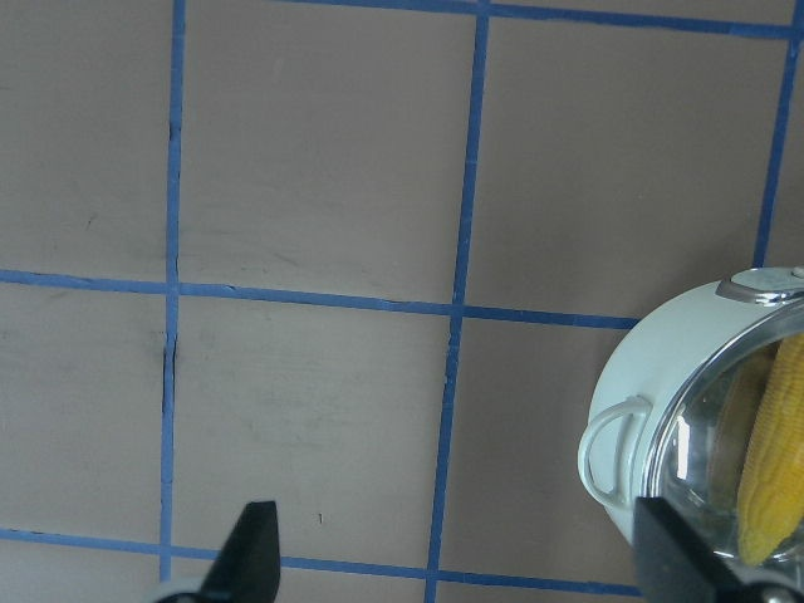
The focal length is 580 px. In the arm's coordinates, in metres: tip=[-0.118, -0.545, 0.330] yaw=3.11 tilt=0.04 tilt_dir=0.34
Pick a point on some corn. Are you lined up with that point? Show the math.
Corn: at (771, 483)
Spot straight below the gripper: (434, 324)
Error right in the picture ≈ 0.235 m
Error up in the picture ≈ -0.100 m
Picture right, in the arm's axes = (cos(yaw), sin(yaw)) = (cos(3.11), sin(3.11)) = (-1.000, 0.032)
Picture up, in the arm's axes = (-sin(yaw), cos(yaw)) = (-0.032, -1.000)
Move = error right × picture right + error up × picture up = 0.235 × (-1.000, 0.032) + (-0.100) × (-0.032, -1.000) = (-0.232, 0.108) m
New position = tip + move = (-0.118, -0.545) + (-0.232, 0.108) = (-0.350, -0.437) m
Length of the move = √((-0.232)² + 0.108²) = 0.256 m
Lined up (within 0.02 m)? 0.256 ≥ 0.02, so no
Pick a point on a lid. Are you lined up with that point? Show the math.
Lid: at (726, 449)
Spot straight below the gripper: (434, 324)
Error right in the picture ≈ 0.231 m
Error up in the picture ≈ -0.096 m
Picture right, in the arm's axes = (cos(yaw), sin(yaw)) = (cos(3.11), sin(3.11)) = (-1.000, 0.032)
Picture up, in the arm's axes = (-sin(yaw), cos(yaw)) = (-0.032, -1.000)
Move = error right × picture right + error up × picture up = 0.231 × (-1.000, 0.032) + (-0.096) × (-0.032, -1.000) = (-0.228, 0.103) m
New position = tip + move = (-0.118, -0.545) + (-0.228, 0.103) = (-0.346, -0.442) m
Length of the move = √((-0.228)² + 0.103²) = 0.250 m
Lined up (within 0.02 m)? 0.250 ≥ 0.02, so no
